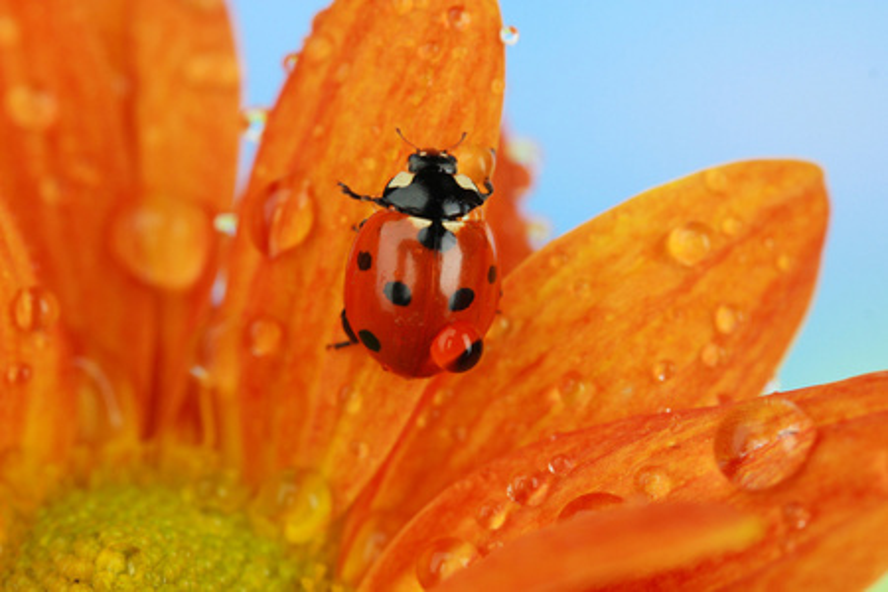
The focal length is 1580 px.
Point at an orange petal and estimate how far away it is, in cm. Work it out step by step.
Position in the image: (626, 320)
Edge pixels: (350, 529), (823, 198)
Span in the image = sqrt((823 - 350)^2 + (529 - 198)^2) = 577 px
True span ≈ 2.1 cm
Depth = focal length * true span / span in the image = 1580 * 2.1 / 577 = 5.8 cm
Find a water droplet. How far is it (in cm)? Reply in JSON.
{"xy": [764, 443], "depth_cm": 4.5}
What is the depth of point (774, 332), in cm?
5.7
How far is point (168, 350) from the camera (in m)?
0.07
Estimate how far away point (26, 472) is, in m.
0.06
